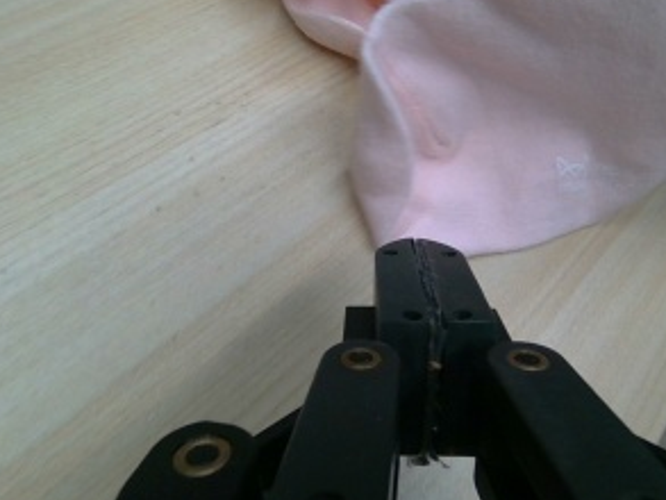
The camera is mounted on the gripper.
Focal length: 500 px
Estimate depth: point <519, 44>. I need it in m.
approx. 0.123m
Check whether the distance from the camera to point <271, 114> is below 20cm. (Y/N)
Y
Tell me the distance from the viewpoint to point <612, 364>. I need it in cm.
approx. 13.3cm
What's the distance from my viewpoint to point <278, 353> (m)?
approx. 0.115m
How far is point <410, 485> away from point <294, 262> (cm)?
approx. 5.9cm
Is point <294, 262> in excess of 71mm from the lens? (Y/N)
Y
